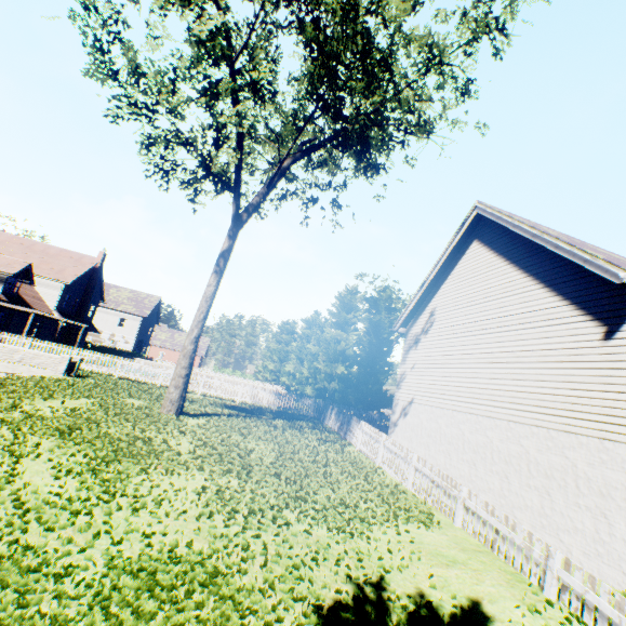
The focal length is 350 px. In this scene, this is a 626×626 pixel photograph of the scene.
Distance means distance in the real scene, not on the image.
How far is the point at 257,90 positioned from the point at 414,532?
18.8 m

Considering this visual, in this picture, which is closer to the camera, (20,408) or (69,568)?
(69,568)

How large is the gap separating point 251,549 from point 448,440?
8882 millimetres

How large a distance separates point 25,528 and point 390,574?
510 cm

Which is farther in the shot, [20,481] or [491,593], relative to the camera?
[20,481]

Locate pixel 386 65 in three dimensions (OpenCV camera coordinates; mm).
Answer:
(3060, -10238, 14184)

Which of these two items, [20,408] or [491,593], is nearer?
[491,593]

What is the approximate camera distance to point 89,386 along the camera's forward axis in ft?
52.7

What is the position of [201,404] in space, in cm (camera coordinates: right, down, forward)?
(-598, 496, 1887)

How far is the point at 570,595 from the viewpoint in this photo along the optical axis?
5613 millimetres

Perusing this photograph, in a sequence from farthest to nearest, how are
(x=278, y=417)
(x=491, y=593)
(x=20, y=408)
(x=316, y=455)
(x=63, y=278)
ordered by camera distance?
(x=63, y=278), (x=278, y=417), (x=316, y=455), (x=20, y=408), (x=491, y=593)

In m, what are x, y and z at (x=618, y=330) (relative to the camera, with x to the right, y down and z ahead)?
(6.73, 0.38, 7.44)

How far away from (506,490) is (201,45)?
15.9 m

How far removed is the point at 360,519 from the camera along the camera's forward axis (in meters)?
6.88

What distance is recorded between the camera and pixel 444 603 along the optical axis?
4.94 meters

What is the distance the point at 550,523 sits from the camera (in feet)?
25.6

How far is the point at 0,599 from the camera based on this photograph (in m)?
3.44

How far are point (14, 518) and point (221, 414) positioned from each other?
1236 centimetres

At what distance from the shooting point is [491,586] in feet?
17.7

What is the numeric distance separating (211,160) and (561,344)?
1405 cm

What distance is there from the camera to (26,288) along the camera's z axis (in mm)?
33394

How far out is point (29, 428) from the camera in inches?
317

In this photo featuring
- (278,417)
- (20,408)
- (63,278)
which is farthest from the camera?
(63,278)
